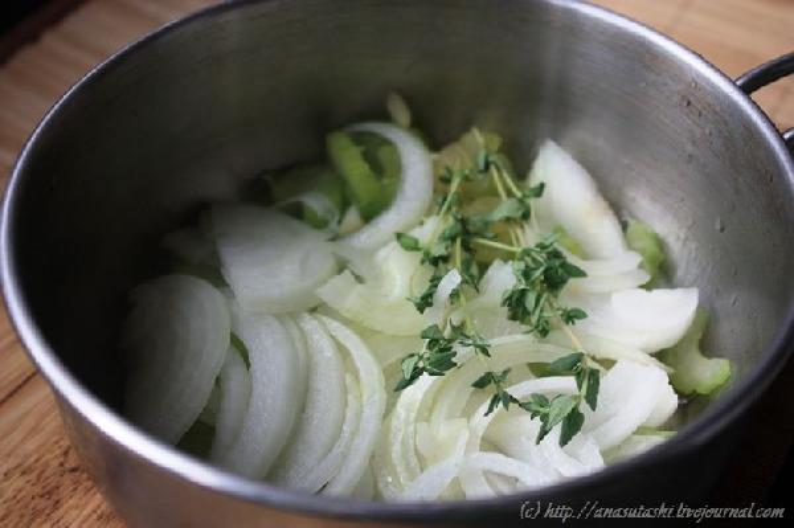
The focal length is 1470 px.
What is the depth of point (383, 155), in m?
0.39
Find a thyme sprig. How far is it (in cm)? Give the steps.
Pixel: (519, 299)
Opposite edges: (477, 132), (561, 442)
Size in the image = sqrt((561 - 477)^2 + (442 - 132)^2) = 321 px
Real size ≈ 7.5 cm
Depth = focal length * real size / size in the image = 1470 * 7.5 / 321 = 34.3 cm
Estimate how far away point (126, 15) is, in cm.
44.3
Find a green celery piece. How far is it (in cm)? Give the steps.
Pixel: (356, 174)
Opposite edges: (332, 132), (377, 213)
Size in the image = sqrt((377 - 332)^2 + (213 - 132)^2) = 93 px
Real size ≈ 2.4 cm
Depth = focal length * real size / size in the image = 1470 * 2.4 / 93 = 37.9 cm
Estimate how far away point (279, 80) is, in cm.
38.7
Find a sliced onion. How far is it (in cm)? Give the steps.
Pixel: (367, 408)
Opposite edges: (348, 492), (359, 338)
Size in the image = sqrt((359 - 348)^2 + (492 - 338)^2) = 154 px
Real size ≈ 3.4 cm
Depth = focal length * real size / size in the image = 1470 * 3.4 / 154 = 32.5 cm
